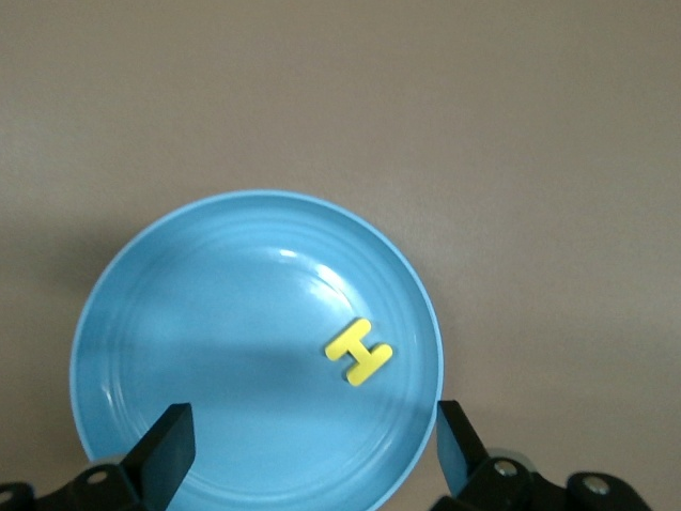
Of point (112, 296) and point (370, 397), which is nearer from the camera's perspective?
point (112, 296)

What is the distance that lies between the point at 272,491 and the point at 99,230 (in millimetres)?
178

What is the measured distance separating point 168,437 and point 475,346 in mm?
192

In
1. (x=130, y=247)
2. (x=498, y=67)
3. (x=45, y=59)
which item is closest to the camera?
(x=130, y=247)

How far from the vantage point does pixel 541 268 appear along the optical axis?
26.7cm

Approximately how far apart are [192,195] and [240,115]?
2.15 inches

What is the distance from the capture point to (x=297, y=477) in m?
0.24

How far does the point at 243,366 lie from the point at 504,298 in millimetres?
166

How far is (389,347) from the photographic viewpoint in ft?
0.80

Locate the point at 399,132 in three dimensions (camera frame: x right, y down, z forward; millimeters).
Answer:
(37, -77, 257)

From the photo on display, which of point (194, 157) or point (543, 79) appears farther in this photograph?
point (543, 79)

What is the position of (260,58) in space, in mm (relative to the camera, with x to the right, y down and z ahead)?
(-48, -118, 248)

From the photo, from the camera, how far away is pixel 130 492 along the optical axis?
9.7 centimetres

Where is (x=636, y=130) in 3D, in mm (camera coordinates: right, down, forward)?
(201, -85, 277)

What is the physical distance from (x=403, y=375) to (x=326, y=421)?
53 mm

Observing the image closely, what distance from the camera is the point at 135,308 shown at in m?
0.23

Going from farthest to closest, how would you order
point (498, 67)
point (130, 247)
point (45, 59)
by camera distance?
point (498, 67)
point (45, 59)
point (130, 247)

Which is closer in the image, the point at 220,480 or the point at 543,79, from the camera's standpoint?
the point at 220,480

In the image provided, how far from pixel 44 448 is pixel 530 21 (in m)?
0.39

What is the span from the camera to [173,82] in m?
0.24

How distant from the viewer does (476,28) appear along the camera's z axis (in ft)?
0.87

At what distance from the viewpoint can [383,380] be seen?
24.6 cm

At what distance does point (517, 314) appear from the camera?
0.26m
